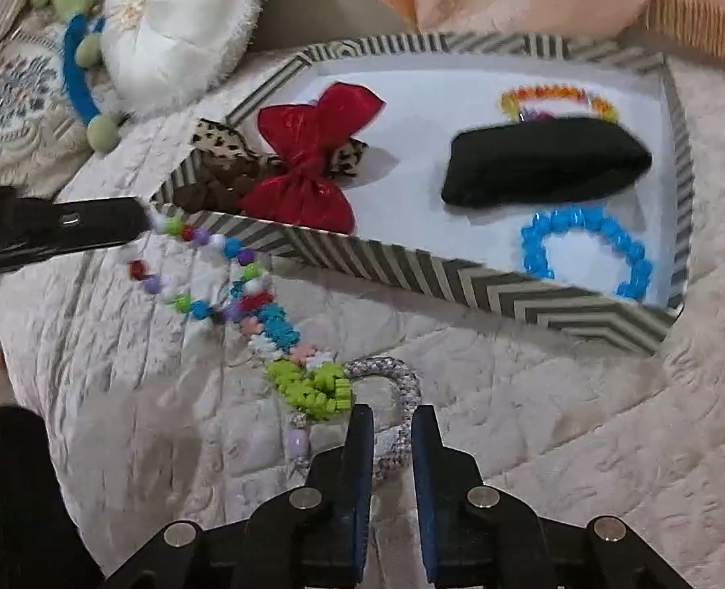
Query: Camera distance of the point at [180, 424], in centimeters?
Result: Depth: 18.9 centimeters.
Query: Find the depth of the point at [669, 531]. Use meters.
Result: The point at [669, 531] sits about 0.096 meters away.
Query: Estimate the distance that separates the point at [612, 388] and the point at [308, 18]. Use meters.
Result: I'd say 0.609 meters.
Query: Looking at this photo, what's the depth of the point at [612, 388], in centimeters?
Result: It's about 13.5 centimeters away.
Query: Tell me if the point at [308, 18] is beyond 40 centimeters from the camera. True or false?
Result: true
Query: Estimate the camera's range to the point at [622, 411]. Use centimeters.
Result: About 12.9 centimeters.
